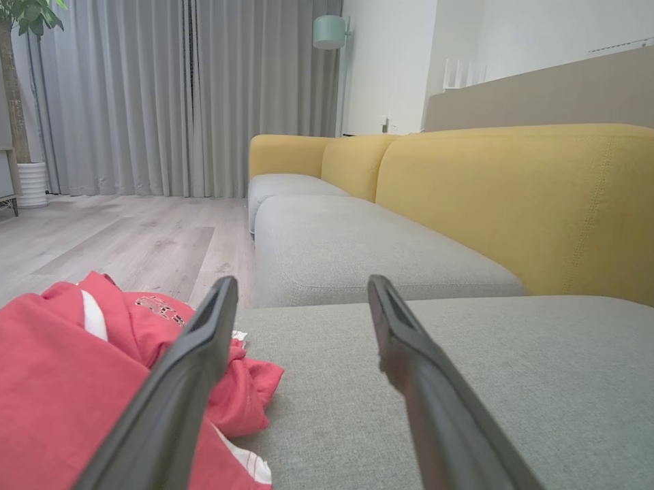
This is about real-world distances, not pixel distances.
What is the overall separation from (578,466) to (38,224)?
9.157 feet

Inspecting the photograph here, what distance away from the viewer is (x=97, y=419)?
148mm

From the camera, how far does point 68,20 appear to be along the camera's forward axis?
2.818 meters

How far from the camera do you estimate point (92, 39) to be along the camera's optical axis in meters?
2.903

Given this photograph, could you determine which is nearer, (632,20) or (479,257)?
(479,257)

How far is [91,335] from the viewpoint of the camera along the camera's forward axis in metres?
0.164

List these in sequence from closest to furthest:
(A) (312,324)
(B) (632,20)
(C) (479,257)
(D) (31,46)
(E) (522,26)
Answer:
(A) (312,324)
(C) (479,257)
(B) (632,20)
(E) (522,26)
(D) (31,46)

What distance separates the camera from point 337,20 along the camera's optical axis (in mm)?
2901

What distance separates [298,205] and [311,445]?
1092 millimetres

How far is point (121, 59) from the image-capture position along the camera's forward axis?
9.863ft

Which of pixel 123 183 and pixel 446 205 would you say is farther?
pixel 123 183

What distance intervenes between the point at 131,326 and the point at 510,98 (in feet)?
4.942

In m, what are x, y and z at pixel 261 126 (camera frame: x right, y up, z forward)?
(-0.682, 1.232, 3.483)

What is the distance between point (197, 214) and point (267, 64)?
5.757ft

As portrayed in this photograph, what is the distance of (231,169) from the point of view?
138.53 inches

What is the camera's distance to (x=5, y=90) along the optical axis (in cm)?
229.1

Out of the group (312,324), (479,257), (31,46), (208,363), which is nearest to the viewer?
(208,363)

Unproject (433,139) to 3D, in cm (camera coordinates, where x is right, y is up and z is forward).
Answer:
(40.1, 40.1, 131.2)

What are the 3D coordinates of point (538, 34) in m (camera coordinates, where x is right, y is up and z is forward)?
(0.904, 0.904, 1.491)

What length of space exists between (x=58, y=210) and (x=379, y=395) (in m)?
3.105

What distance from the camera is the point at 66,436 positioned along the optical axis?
0.140 m

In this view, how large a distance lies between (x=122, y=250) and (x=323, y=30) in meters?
2.477

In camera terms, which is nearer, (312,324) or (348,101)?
(312,324)
